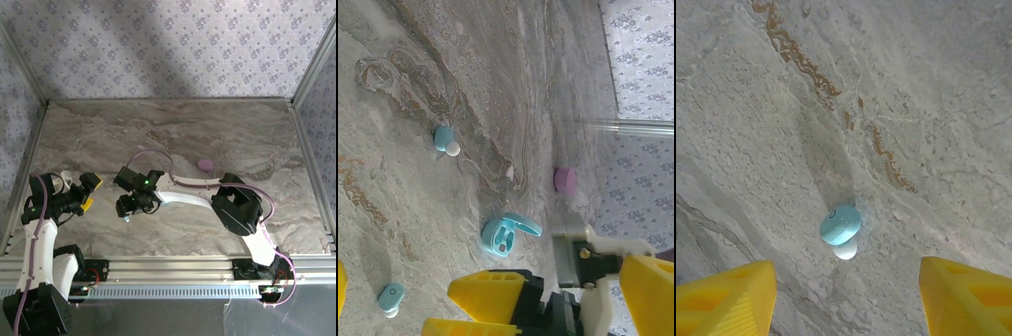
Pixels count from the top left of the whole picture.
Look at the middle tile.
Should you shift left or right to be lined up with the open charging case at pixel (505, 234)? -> right
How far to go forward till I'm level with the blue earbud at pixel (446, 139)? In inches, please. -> about 5.8 inches
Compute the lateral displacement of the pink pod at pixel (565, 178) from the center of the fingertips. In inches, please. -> right 5.6 inches
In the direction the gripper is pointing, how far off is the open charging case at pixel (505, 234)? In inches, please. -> about 7.6 inches
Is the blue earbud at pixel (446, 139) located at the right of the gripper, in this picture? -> no
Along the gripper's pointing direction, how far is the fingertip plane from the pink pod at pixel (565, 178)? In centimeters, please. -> about 34.4 centimeters
